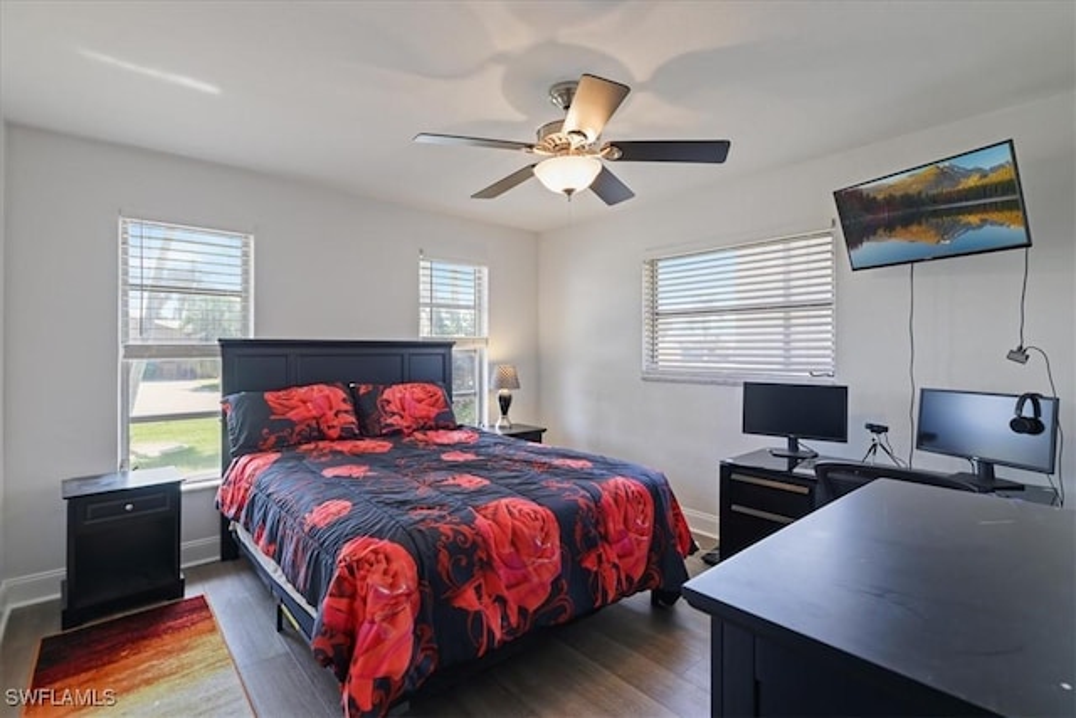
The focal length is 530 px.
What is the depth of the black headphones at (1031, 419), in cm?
233.2
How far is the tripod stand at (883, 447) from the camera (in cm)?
309.0
